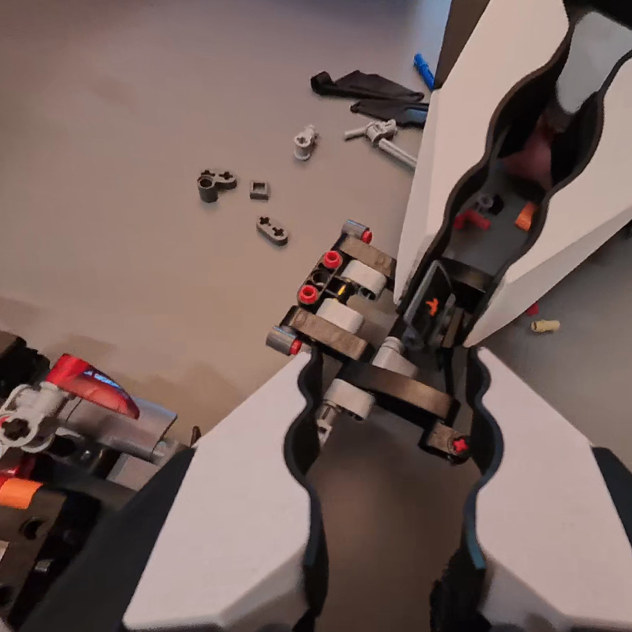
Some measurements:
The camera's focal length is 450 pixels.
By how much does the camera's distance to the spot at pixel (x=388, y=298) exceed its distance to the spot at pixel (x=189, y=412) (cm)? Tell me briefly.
About 2.6 centimetres.
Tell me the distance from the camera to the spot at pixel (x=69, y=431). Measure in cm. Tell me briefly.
13.3 centimetres from the camera.
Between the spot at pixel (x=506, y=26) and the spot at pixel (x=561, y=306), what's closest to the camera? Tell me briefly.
That's the spot at pixel (x=506, y=26).
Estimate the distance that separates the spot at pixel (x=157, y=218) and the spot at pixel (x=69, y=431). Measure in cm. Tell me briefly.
I get 10.3 centimetres.
